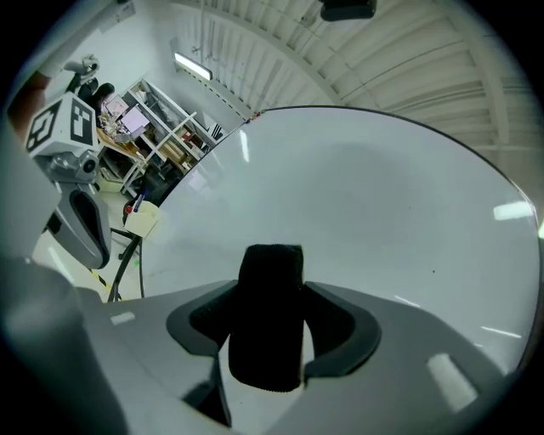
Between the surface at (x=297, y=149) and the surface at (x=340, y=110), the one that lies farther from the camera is the surface at (x=340, y=110).
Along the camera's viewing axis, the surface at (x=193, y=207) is 0.33 metres out.
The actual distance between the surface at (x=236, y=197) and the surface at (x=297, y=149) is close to 0.19 metres.
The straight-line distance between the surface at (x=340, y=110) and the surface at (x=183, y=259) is 0.66 metres.
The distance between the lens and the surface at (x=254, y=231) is 0.22 metres.
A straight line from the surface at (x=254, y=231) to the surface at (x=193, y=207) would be 0.23 metres long.
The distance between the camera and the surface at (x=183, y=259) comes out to 0.24 metres.
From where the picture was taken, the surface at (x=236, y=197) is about 0.28 metres away.
